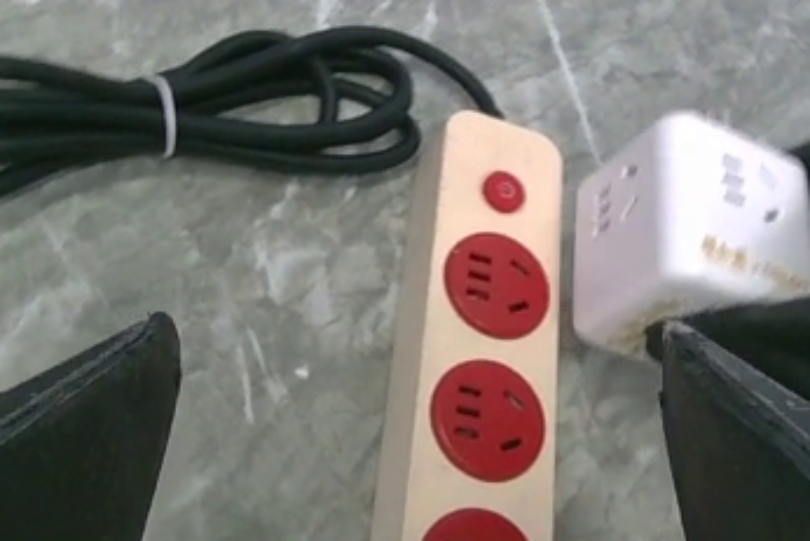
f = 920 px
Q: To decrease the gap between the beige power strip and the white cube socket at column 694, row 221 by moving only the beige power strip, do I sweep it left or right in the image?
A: right
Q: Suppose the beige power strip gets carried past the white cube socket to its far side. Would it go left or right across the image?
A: right
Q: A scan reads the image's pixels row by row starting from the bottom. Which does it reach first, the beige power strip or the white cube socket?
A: the beige power strip
